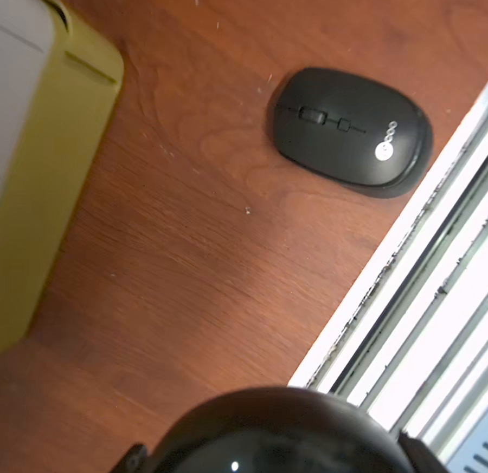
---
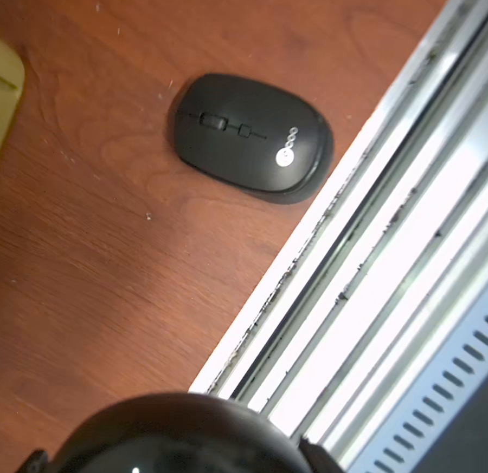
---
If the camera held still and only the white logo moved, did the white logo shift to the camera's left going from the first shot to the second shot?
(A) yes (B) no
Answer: (A)
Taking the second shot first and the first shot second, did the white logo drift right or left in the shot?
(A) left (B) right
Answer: (B)
